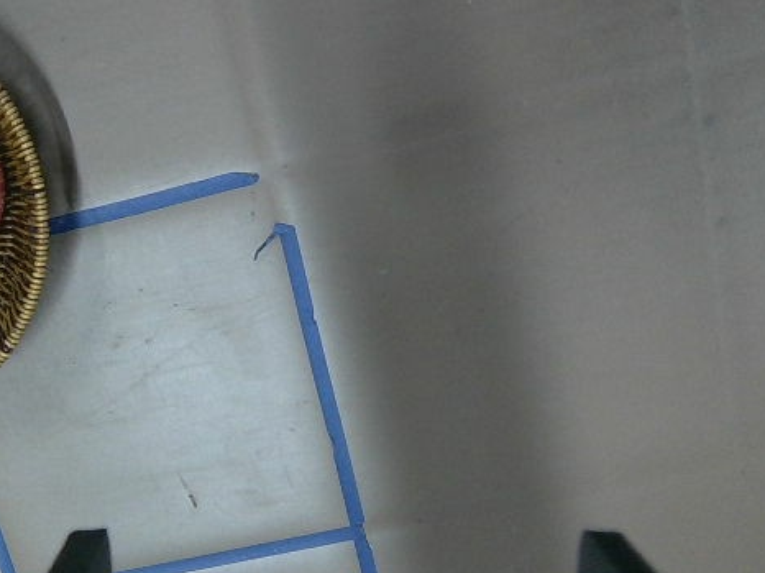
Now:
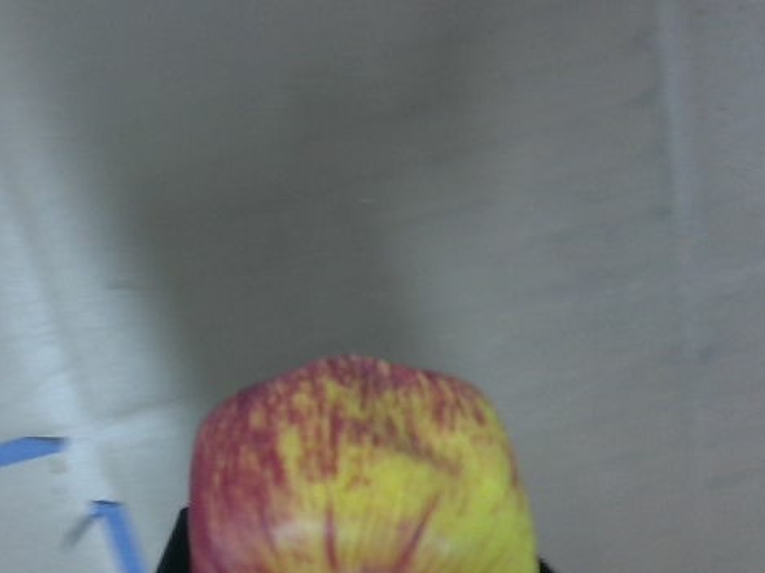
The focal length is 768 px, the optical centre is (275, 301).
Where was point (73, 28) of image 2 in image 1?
out of view
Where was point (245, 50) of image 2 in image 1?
out of view
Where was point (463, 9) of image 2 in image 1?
out of view
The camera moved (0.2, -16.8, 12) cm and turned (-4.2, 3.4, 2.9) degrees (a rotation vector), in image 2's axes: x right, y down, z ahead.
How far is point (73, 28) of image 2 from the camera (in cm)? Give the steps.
Match in image 1: out of view, so can't triangulate
Depth by eye ≈ 27.1 cm
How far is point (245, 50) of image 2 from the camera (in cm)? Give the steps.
Match in image 1: out of view, so can't triangulate
Depth by eye ≈ 27.5 cm
